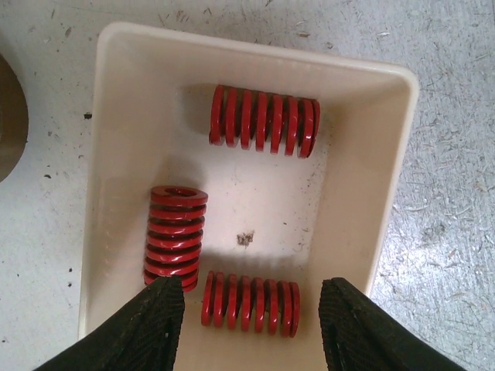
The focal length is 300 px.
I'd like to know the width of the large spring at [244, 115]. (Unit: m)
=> 0.028 metres, roughly.
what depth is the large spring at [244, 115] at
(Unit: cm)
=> Depth: 14.1 centimetres.
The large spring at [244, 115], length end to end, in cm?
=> I'd guess 5.1 centimetres.
